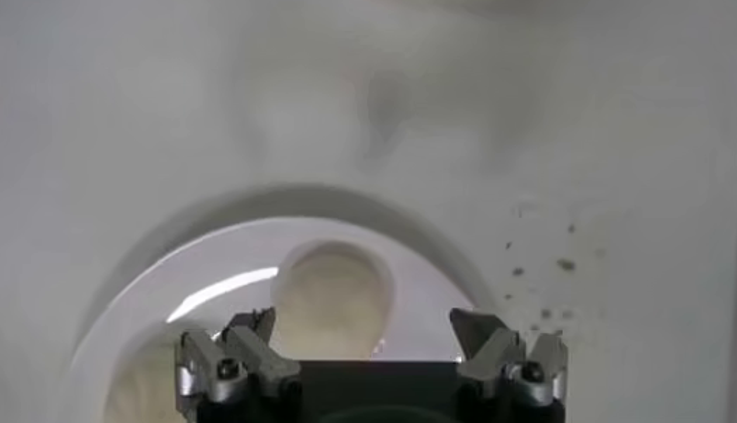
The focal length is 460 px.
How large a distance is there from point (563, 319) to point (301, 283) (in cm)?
21.0

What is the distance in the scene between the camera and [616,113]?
383 millimetres

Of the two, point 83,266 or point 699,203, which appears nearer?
point 83,266

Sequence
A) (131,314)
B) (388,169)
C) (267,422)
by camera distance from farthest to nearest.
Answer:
(388,169) > (131,314) > (267,422)

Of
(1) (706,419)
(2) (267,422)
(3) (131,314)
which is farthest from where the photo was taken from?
(1) (706,419)

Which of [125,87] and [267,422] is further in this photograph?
[125,87]

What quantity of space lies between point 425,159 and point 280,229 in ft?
0.408

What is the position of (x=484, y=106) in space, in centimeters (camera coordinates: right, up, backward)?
(9.0, 8.2, -36.5)

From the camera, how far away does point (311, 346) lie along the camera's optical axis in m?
0.308

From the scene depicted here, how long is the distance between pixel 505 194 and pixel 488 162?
0.028 m

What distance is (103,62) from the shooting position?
1.041 feet

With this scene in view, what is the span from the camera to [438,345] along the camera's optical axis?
34.3 cm

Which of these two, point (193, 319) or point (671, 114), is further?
point (671, 114)

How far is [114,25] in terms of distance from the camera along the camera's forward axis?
0.320 meters

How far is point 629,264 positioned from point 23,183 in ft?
1.511

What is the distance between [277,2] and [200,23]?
2.34 inches

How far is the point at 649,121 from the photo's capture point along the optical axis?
1.272 feet

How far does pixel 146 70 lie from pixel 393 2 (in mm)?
192

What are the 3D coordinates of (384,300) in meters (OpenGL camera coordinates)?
(0.011, -0.063, -0.327)

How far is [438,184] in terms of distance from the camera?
357 millimetres

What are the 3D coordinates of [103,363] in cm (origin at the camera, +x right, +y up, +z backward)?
(-17.4, -10.0, -29.2)

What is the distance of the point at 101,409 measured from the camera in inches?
11.62

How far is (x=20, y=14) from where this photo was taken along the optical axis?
0.309 meters
